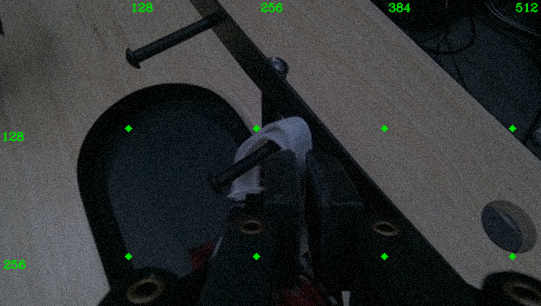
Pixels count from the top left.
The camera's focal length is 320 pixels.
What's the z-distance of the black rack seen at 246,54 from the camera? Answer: 5.1 inches
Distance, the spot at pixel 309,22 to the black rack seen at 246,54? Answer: 12.2 inches
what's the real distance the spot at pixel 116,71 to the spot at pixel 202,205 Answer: 7.7 inches
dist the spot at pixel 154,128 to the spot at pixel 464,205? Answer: 12.3 inches
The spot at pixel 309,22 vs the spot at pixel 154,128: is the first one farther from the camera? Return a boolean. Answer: true
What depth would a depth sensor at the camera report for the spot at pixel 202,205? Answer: 11.4 inches
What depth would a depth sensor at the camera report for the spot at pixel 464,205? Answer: 11.9 inches
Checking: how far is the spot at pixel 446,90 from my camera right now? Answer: 14.4 inches
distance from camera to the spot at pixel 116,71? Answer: 14.2 inches
